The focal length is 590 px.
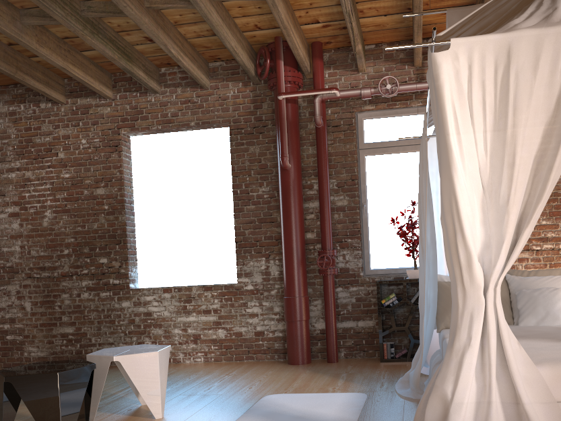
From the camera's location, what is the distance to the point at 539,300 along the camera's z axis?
433 centimetres

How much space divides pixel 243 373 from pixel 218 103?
9.90ft

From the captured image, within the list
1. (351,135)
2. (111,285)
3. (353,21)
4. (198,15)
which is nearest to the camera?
(353,21)

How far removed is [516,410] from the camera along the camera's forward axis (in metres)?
2.69

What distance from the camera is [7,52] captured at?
6.36 m

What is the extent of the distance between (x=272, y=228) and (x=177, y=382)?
1.99m

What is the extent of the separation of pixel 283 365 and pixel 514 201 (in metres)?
3.96

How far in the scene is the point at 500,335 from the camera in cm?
273

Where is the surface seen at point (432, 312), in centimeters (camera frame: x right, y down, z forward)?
(118, 79, 449)

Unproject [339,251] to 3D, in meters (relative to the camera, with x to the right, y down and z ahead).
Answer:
(0.65, 0.45, 6.44)

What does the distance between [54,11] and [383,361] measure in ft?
14.2

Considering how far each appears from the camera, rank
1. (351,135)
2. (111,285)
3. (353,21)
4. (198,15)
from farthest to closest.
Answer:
(111,285), (351,135), (198,15), (353,21)

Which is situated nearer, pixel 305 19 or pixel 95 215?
pixel 305 19

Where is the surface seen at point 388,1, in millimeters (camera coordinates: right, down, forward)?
(985, -1902, 5617)

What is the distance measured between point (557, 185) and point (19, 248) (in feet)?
20.1

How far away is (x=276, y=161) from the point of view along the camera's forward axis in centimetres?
669

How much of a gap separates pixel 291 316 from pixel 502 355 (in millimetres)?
3550

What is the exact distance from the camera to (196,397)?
16.0 ft

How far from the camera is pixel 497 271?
9.02ft

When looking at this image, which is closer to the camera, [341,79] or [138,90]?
[341,79]

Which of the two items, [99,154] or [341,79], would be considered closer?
[341,79]

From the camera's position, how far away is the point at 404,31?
6233mm

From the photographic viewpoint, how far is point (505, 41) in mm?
2817
